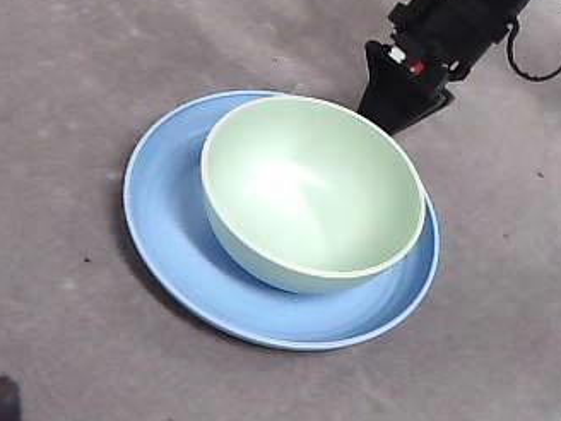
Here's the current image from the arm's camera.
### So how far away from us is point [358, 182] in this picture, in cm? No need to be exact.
About 50 centimeters

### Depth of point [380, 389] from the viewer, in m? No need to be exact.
About 0.44 meters

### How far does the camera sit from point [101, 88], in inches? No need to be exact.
About 22 inches

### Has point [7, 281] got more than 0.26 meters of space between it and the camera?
Yep

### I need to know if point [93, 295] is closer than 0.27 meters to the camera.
Nope

